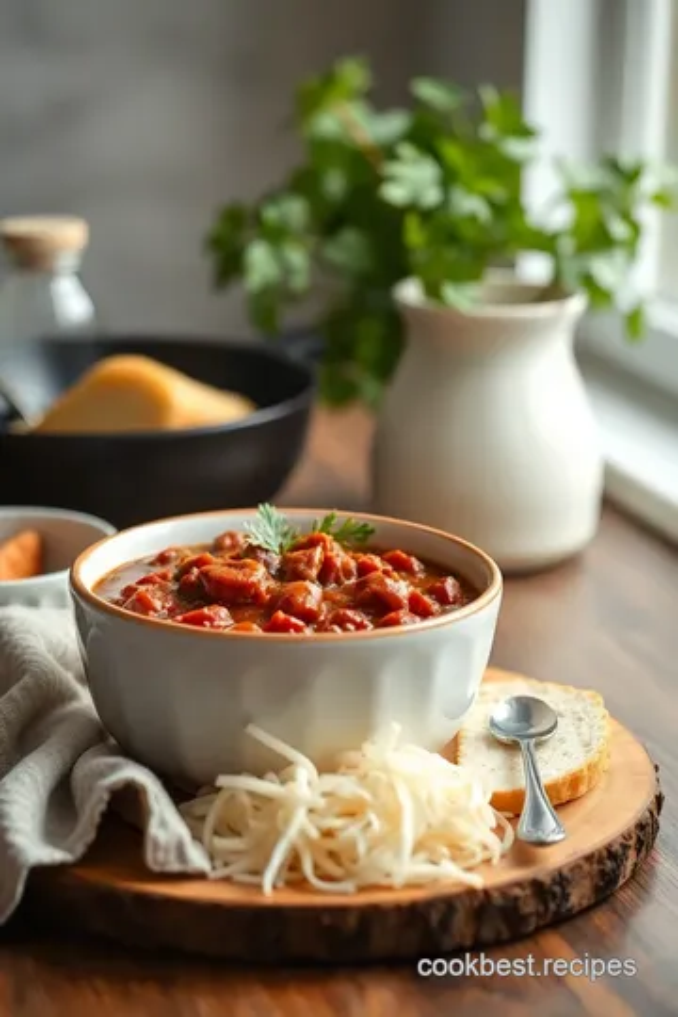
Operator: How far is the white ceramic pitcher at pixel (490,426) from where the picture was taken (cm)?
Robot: About 131.2 cm from the camera.
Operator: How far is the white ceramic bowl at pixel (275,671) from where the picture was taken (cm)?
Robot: About 96.2 cm from the camera.
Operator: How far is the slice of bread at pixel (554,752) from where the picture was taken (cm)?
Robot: About 102.6 cm from the camera.
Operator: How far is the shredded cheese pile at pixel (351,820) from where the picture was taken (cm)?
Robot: About 95.2 cm from the camera.
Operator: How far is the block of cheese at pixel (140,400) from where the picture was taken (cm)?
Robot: About 135.2 cm from the camera.
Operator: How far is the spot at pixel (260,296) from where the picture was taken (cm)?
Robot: About 152.8 cm from the camera.
